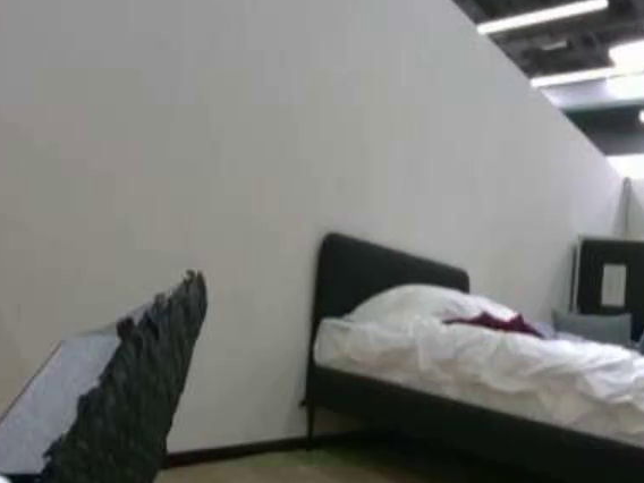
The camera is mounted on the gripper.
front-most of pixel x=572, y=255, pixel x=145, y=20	pixel x=145, y=20
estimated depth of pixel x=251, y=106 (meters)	2.47
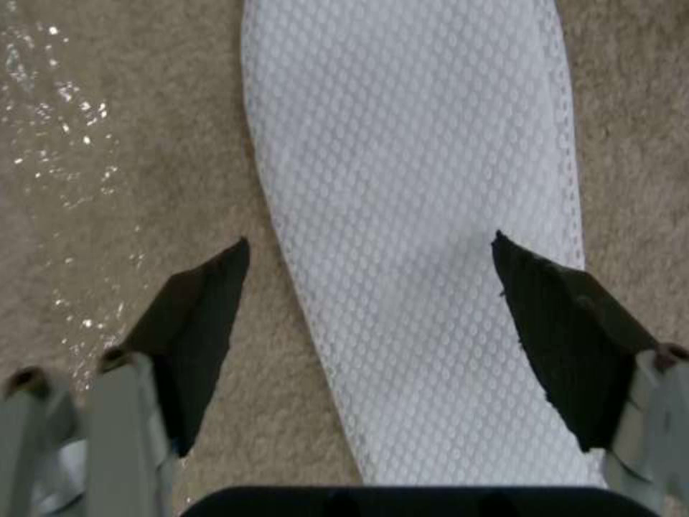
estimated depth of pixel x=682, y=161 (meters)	0.14
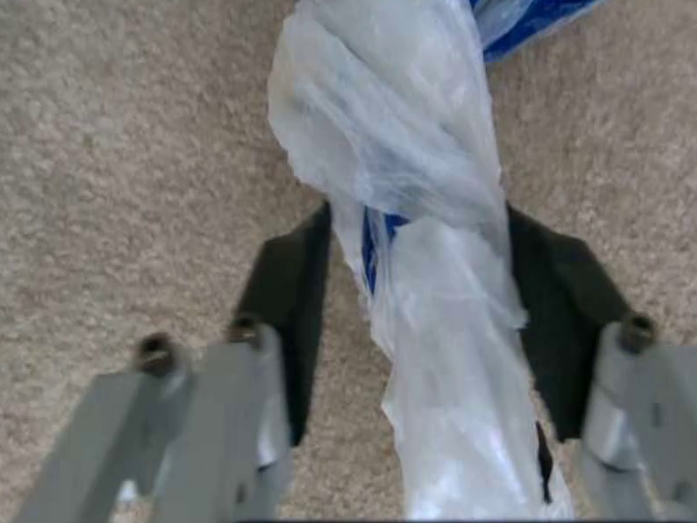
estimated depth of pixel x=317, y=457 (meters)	0.16
